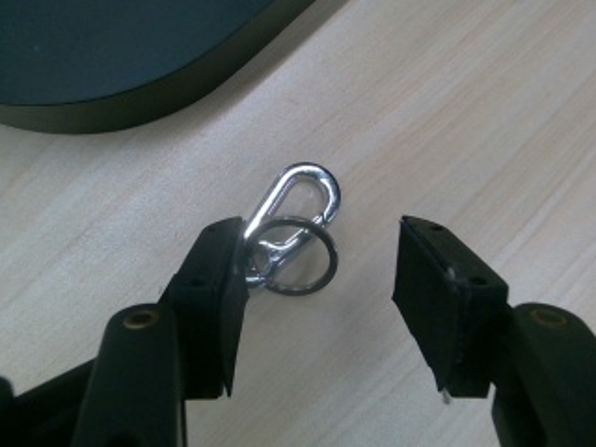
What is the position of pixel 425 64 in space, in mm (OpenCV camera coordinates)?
(48, -60, 152)

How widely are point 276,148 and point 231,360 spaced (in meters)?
0.080

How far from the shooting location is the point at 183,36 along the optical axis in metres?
0.137

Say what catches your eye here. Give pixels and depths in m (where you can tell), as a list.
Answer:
- key ring (302, 256)
- small silver clip (295, 211): 0.141 m

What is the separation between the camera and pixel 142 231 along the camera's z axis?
132 mm

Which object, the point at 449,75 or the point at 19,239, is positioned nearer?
the point at 19,239

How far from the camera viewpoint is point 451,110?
0.153 m

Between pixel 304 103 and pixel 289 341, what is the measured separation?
84 mm

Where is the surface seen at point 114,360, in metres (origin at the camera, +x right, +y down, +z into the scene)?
(-0.027, 0.020, 0.058)

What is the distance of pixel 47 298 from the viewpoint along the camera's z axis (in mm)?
126

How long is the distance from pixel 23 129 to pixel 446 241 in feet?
0.424

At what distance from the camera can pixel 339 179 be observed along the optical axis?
0.474 ft

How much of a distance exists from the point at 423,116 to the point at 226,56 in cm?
7.5

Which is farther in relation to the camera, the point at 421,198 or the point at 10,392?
the point at 421,198

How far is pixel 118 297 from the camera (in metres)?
0.130

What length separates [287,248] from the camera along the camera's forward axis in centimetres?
13.8

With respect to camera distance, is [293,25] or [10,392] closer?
[10,392]

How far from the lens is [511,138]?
0.157 m
